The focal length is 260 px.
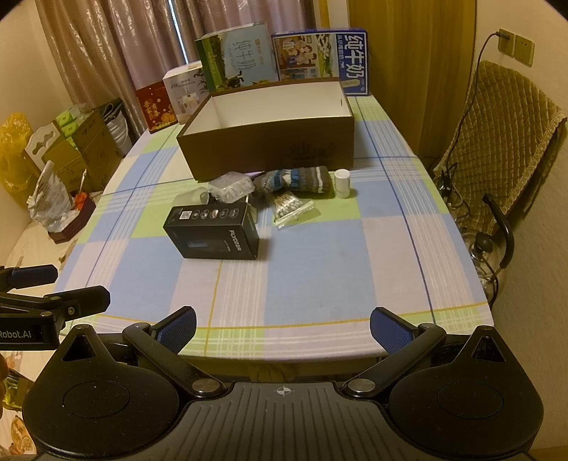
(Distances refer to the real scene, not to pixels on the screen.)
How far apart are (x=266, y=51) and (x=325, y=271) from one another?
64.0 cm

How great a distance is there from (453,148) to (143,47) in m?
1.818

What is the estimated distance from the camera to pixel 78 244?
49.8cm

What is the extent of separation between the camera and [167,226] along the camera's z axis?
36.3cm

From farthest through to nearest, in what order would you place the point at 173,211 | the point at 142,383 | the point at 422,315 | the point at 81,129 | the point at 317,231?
the point at 81,129 > the point at 317,231 > the point at 173,211 > the point at 422,315 > the point at 142,383

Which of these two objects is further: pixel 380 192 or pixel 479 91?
pixel 479 91

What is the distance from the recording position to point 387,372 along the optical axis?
0.061 meters

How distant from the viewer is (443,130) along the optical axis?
3.003 feet

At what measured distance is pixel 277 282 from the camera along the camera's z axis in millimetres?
372

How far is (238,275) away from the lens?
0.389 metres

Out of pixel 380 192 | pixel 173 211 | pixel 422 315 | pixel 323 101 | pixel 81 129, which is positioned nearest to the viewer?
pixel 422 315

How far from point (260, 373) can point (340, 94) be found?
1.953 feet

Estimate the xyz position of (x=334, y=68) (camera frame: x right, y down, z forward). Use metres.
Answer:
(0.154, -0.537, 0.670)

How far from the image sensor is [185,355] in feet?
1.042

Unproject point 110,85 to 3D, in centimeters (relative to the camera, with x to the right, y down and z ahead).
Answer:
(-122.3, -112.4, 132.6)

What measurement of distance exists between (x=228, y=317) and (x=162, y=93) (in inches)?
29.53

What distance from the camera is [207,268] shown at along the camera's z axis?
1.327 ft

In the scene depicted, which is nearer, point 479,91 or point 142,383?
point 142,383

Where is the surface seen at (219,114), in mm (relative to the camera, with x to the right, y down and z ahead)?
(-178, -365, 663)

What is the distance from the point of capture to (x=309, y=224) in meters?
0.432

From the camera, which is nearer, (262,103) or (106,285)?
(106,285)

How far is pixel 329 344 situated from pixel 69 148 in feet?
4.733

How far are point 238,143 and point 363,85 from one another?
1.678 feet
